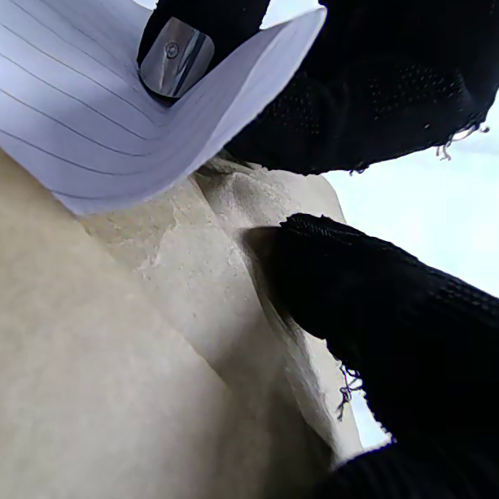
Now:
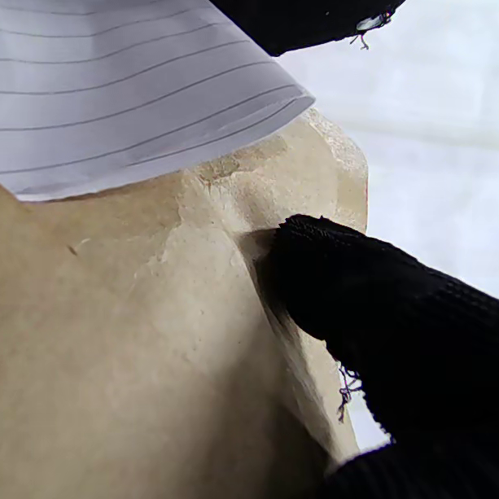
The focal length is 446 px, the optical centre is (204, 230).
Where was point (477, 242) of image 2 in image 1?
[485, 249]
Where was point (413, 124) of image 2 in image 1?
hidden
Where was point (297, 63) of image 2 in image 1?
hidden
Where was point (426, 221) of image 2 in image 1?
[434, 225]
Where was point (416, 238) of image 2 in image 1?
[424, 241]
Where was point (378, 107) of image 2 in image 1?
hidden
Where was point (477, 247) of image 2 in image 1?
[484, 253]
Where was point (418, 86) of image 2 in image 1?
hidden
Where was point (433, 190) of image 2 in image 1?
[443, 195]
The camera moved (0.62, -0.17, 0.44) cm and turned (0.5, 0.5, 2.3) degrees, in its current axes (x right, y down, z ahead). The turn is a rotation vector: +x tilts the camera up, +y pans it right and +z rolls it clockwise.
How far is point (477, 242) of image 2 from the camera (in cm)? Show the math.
In image 1: (485, 249)
Lens distortion: small
Corrected for the turn = (485, 249) rotated by (-0.5, -0.5, -2.3) degrees = (480, 242)
Parallax in x = 480 - 477 = 3 px, too small to triangulate
Estimated depth: about 58.7 cm
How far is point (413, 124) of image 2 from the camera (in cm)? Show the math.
In image 1: hidden, so can't triangulate
Estimated depth: about 64.8 cm
